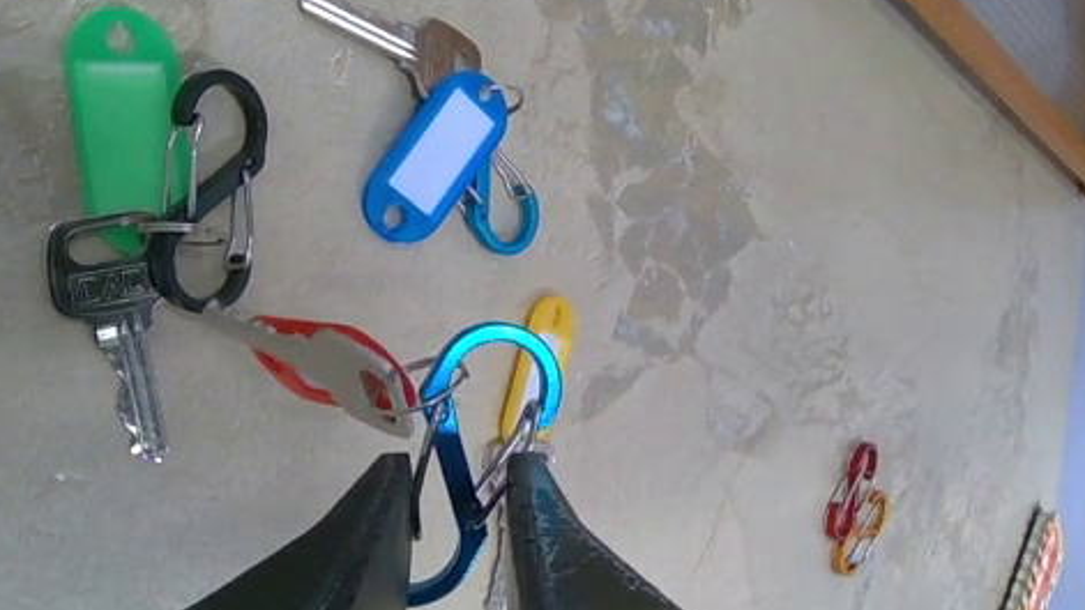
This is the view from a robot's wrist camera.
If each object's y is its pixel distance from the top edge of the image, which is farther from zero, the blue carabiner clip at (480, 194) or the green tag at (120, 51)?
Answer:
the blue carabiner clip
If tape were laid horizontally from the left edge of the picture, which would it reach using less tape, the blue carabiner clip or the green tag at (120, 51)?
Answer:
the green tag
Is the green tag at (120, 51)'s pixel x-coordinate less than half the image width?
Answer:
yes
